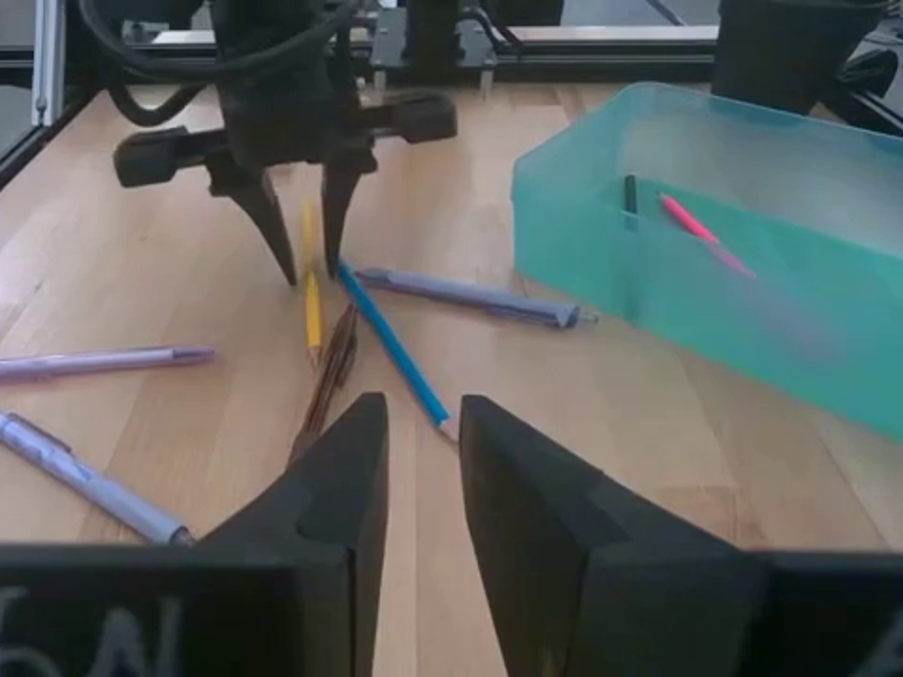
sideways move needed to align with the black pen at 629,194? Right by 18.4cm
